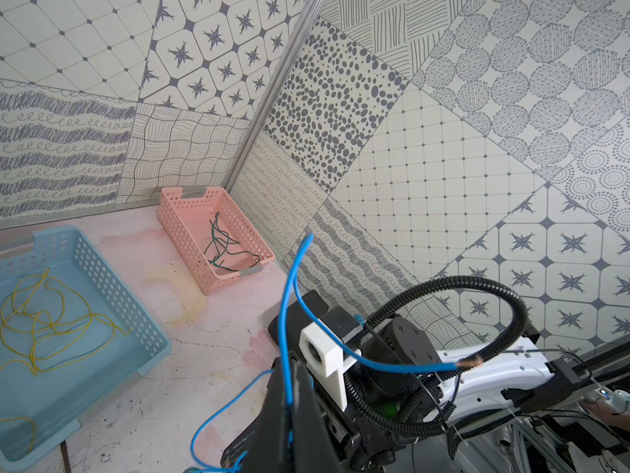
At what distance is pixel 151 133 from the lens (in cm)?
59.7

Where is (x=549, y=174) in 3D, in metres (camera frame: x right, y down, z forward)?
(0.472, -0.121, 0.590)

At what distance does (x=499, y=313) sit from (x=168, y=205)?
33.57 inches

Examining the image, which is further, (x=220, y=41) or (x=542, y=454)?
(x=542, y=454)

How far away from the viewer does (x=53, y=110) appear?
41.8 centimetres

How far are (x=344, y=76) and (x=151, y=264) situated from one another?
2.198 ft

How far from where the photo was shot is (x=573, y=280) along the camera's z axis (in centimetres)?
62.0

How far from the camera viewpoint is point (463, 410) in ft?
1.562

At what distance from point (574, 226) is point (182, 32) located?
0.878 m

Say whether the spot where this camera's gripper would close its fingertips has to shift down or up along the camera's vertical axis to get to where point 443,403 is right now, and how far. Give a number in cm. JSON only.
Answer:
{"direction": "down", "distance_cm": 13.7}

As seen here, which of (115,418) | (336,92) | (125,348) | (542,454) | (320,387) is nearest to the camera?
(320,387)

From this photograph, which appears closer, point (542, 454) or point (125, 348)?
point (125, 348)

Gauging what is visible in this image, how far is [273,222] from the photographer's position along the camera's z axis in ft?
3.077

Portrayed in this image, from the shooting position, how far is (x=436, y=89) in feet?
2.089

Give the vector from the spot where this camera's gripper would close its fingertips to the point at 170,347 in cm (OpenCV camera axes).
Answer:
(-23.2, 12.4, 32.6)

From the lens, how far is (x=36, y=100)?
391mm

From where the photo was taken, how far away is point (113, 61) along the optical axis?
1.449 feet

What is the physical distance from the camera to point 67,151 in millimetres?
476

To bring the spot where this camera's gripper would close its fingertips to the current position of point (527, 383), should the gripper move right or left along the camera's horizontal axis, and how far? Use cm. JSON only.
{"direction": "right", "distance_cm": 31.2}

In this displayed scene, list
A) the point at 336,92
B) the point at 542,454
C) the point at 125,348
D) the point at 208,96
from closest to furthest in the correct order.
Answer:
the point at 125,348 < the point at 208,96 < the point at 336,92 < the point at 542,454

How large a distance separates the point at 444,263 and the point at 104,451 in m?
0.760

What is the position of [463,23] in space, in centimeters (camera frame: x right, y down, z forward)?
(31.2, -42.5, 58.8)

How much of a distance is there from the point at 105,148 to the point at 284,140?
48.9 cm

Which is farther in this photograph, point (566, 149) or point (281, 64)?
point (281, 64)

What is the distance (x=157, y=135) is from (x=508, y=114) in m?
0.789

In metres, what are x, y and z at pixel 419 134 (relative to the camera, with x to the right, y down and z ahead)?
(0.251, -0.234, 0.673)

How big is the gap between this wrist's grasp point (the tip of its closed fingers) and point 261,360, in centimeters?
56.3
